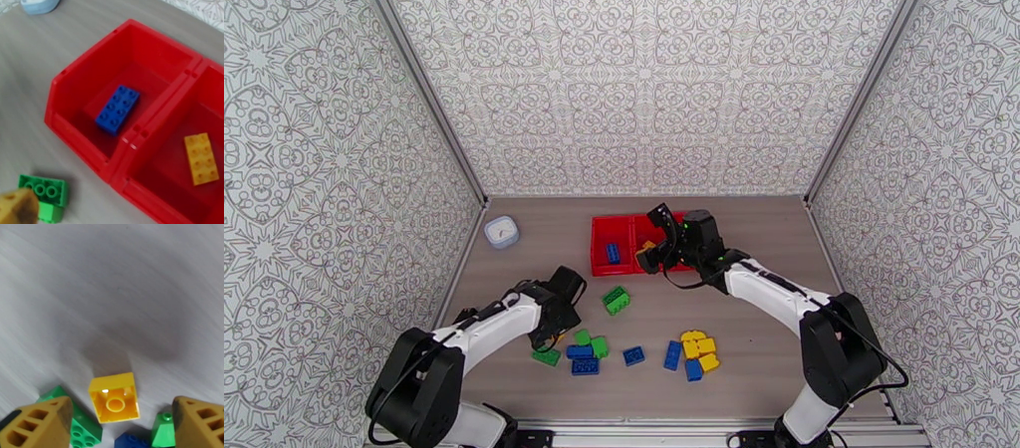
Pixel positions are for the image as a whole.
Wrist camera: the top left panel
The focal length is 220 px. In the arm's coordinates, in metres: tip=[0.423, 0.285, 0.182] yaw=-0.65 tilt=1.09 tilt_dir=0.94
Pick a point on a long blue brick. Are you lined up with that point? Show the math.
Long blue brick: pixel (118, 109)
Going straight down, the gripper lands at: (146, 221)
Offset right in the picture ~ -0.033 m
Offset up in the picture ~ 0.139 m
Picture right, in the arm's axes = (cos(yaw), sin(yaw)) = (cos(-0.65), sin(-0.65)) = (0.796, -0.605)
Picture up, in the arm's axes = (-sin(yaw), cos(yaw)) = (0.605, 0.796)
Move = offset right * picture right + offset up * picture up = -0.033 * (0.796, -0.605) + 0.139 * (0.605, 0.796) = (0.058, 0.131) m
Target = tip + move = (0.423, 0.285) + (0.058, 0.131) = (0.481, 0.416) m
Length of the move = sqrt(0.058**2 + 0.131**2) = 0.143 m
Lined up (within 0.02 m)? 0.143 >= 0.02, so no
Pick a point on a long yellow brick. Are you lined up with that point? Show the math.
Long yellow brick: pixel (201, 158)
Going straight down, the gripper lands at: (146, 221)
Offset right in the picture ~ 0.069 m
Offset up in the picture ~ 0.073 m
Picture right, in the arm's axes = (cos(yaw), sin(yaw)) = (cos(-0.65), sin(-0.65)) = (0.796, -0.605)
Picture up, in the arm's axes = (-sin(yaw), cos(yaw)) = (0.605, 0.796)
Move = offset right * picture right + offset up * picture up = 0.069 * (0.796, -0.605) + 0.073 * (0.605, 0.796) = (0.099, 0.016) m
Target = tip + move = (0.423, 0.285) + (0.099, 0.016) = (0.522, 0.301) m
Length of the move = sqrt(0.099**2 + 0.016**2) = 0.100 m
Lined up (within 0.02 m)? 0.100 >= 0.02, so no
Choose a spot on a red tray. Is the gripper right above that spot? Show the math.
Red tray: pixel (80, 91)
Going straight down, the gripper lands at: (146, 221)
Offset right in the picture ~ -0.083 m
Offset up in the picture ~ 0.163 m
Picture right, in the arm's axes = (cos(yaw), sin(yaw)) = (cos(-0.65), sin(-0.65)) = (0.796, -0.605)
Picture up, in the arm's axes = (-sin(yaw), cos(yaw)) = (0.605, 0.796)
Move = offset right * picture right + offset up * picture up = -0.083 * (0.796, -0.605) + 0.163 * (0.605, 0.796) = (0.033, 0.180) m
Target = tip + move = (0.423, 0.285) + (0.033, 0.180) = (0.456, 0.465) m
Length of the move = sqrt(0.033**2 + 0.180**2) = 0.183 m
Lined up (within 0.02 m)? 0.183 >= 0.02, so no
